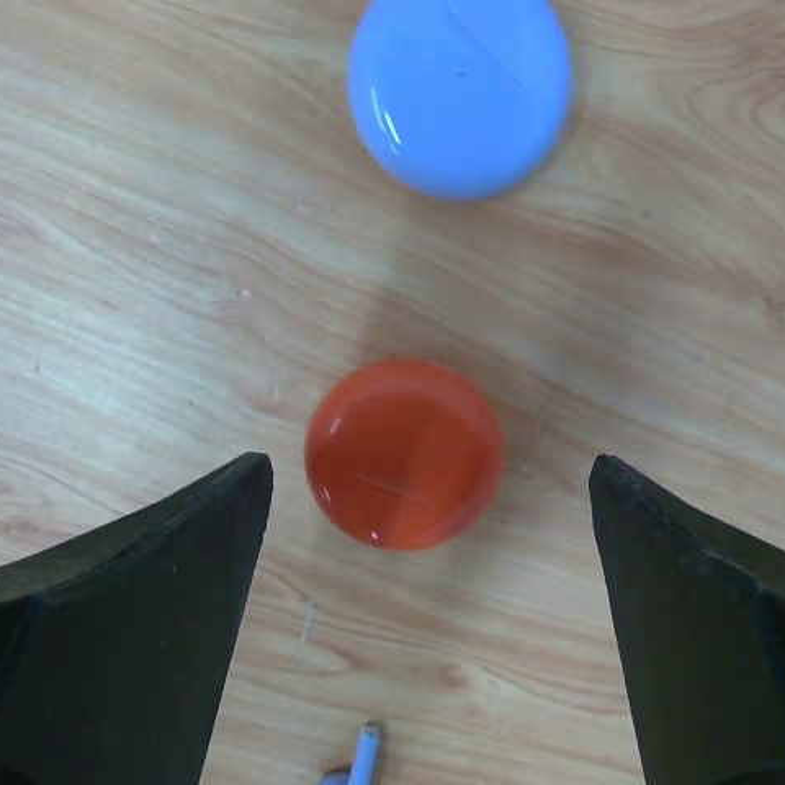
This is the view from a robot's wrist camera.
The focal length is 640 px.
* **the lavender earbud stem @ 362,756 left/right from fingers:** 2.2 cm to the left
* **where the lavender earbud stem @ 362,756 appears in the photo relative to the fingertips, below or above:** below
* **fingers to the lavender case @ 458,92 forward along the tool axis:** 5.4 cm
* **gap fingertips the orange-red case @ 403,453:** 0.8 cm
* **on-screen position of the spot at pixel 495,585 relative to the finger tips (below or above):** below
